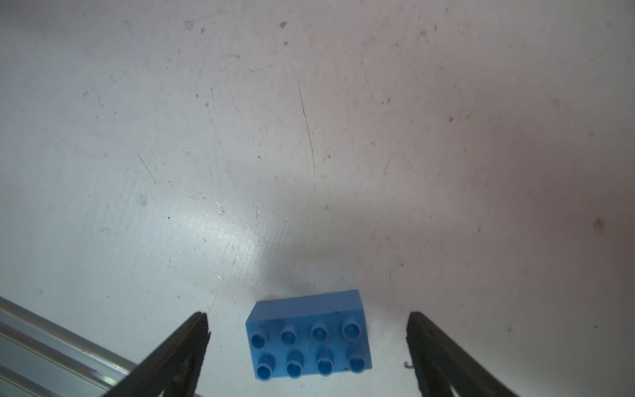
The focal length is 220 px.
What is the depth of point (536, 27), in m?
0.118
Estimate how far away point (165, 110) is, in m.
0.135
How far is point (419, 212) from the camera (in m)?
0.128
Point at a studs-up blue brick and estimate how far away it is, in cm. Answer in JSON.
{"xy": [307, 335], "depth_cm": 11.4}
